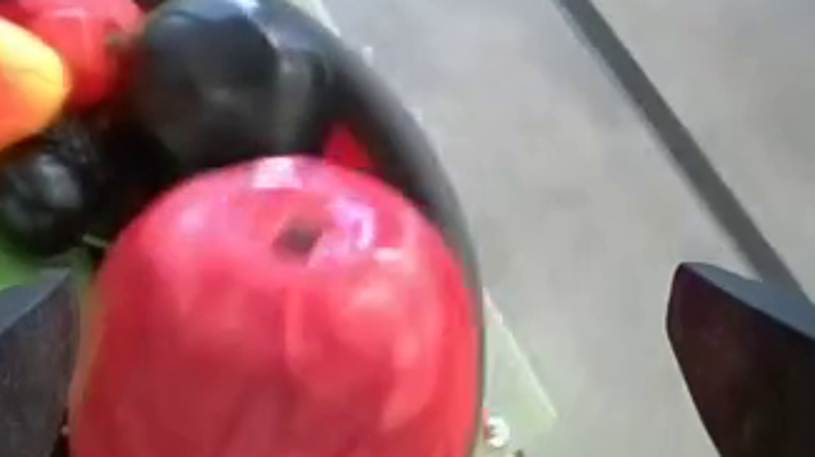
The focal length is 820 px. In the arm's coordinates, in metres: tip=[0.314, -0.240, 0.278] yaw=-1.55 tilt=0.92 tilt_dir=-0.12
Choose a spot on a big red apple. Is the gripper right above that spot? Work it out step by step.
Big red apple: at (271, 380)
Spot straight below the gripper: (348, 380)
Error right in the picture ≈ -0.013 m
Error up in the picture ≈ 0.000 m
Picture right, in the arm's axes = (cos(yaw), sin(yaw)) = (cos(-1.55), sin(-1.55)) = (0.021, -1.000)
Picture up, in the arm's axes = (-sin(yaw), cos(yaw)) = (1.000, 0.021)
Move = error right × picture right + error up × picture up = -0.013 × (0.021, -1.000) + 0.000 × (1.000, 0.021) = (0.000, 0.013) m
New position = tip + move = (0.314, -0.240) + (0.000, 0.013) = (0.314, -0.227) m
Distance to move = √(0.000² + 0.013²) = 0.013 m
Lined up (within 0.02 m)? 0.013 < 0.02, so yes
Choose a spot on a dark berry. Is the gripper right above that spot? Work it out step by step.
Dark berry: at (223, 78)
Spot straight below the gripper: (348, 380)
Error right in the picture ≈ -0.024 m
Error up in the picture ≈ 0.077 m
Picture right, in the arm's axes = (cos(yaw), sin(yaw)) = (cos(-1.55), sin(-1.55)) = (0.021, -1.000)
Picture up, in the arm's axes = (-sin(yaw), cos(yaw)) = (1.000, 0.021)
Move = error right × picture right + error up × picture up = -0.024 × (0.021, -1.000) + 0.077 × (1.000, 0.021) = (0.076, 0.026) m
New position = tip + move = (0.314, -0.240) + (0.076, 0.026) = (0.390, -0.214) m
Distance to move = √(0.076² + 0.026²) = 0.080 m
Lined up (within 0.02 m)? 0.080 ≥ 0.02, so no
